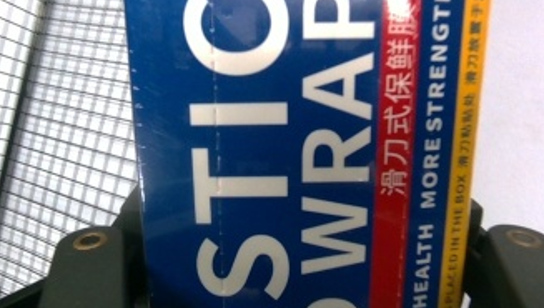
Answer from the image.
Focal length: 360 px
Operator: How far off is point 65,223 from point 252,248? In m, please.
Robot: 0.263 m
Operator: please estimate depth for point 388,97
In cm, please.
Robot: 6.1 cm
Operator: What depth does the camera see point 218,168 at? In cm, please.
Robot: 6.3 cm
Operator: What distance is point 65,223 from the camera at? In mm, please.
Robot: 274 mm
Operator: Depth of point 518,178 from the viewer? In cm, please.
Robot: 18.3 cm
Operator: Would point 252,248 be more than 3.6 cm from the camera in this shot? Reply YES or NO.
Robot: YES
